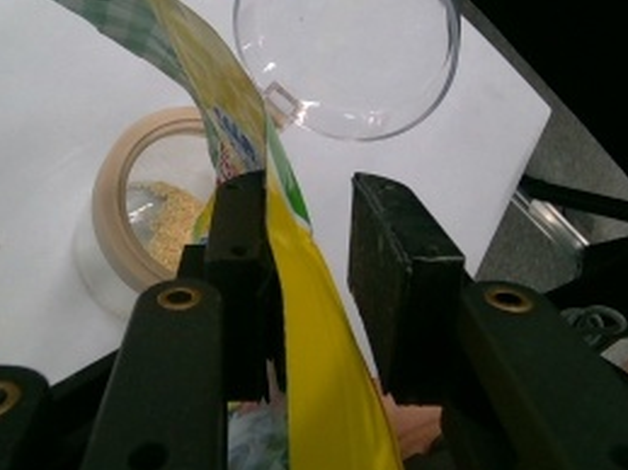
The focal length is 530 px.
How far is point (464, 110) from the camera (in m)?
0.41
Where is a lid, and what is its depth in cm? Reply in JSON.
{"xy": [347, 18], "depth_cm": 18.6}
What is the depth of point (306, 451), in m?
0.07
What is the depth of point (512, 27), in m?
1.26
